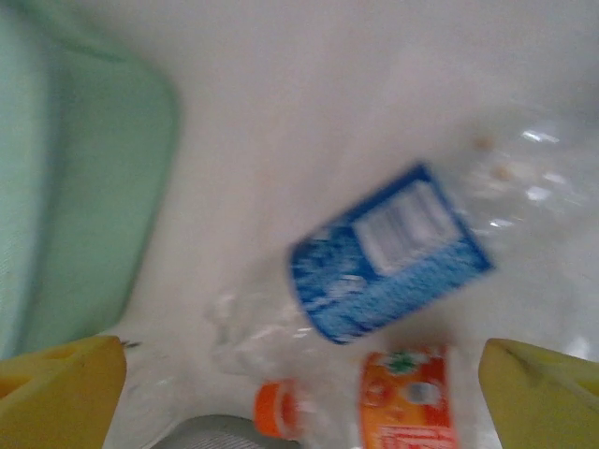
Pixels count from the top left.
On which side of the orange-label bottle @ (404,417), left or right as the camera sees it, should a brace go so it doesn't tip when the gripper pushes it sideways?
A) right
B) left
Answer: A
Going to the orange-label bottle @ (404,417) and then back again, does the gripper move leftward first, in the camera's view?
A) no
B) yes
Answer: A
If you index the photo as a matrix with rows counted from the top, does the orange-label bottle @ (404,417) sit in a later row than the blue-label bottle @ (388,253)?
A) yes
B) no
Answer: A
